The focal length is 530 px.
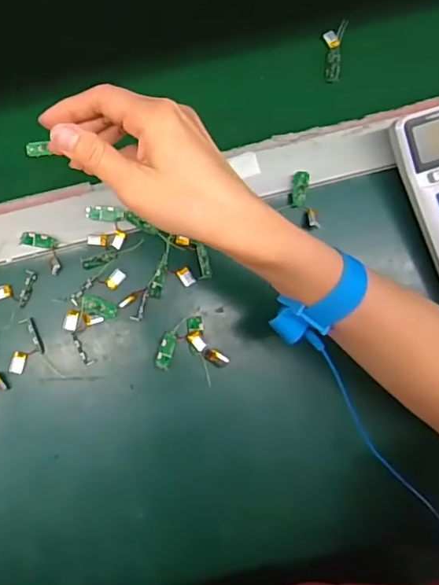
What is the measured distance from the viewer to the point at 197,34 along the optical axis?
22.58 inches

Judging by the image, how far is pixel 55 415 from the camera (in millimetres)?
397

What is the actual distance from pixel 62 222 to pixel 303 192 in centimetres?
19.4

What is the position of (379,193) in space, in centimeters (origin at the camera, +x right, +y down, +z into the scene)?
(12.5, -8.4, 45.1)

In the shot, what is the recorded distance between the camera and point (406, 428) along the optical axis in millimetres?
407

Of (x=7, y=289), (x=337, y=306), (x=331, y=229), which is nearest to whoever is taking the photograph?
(x=337, y=306)

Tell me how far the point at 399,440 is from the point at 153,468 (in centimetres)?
17.1

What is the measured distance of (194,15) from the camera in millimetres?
566

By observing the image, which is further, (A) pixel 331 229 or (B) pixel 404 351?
(A) pixel 331 229

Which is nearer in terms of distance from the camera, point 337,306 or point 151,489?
point 337,306

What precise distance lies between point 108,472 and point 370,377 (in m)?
0.196

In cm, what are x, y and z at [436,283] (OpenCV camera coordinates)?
(15.9, -1.2, 44.4)

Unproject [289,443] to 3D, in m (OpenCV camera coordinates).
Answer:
(0.047, 0.109, 0.434)

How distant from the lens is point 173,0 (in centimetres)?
56.7

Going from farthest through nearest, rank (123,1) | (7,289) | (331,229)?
1. (123,1)
2. (331,229)
3. (7,289)

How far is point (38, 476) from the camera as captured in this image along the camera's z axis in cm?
39.5

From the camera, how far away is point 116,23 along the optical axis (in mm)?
592

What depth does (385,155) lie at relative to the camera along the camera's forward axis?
444mm

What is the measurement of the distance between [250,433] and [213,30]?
422mm

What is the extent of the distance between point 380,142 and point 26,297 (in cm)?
30.9

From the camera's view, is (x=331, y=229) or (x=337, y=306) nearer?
(x=337, y=306)

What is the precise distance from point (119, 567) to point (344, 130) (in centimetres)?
37.5

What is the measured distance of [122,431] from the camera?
0.404m
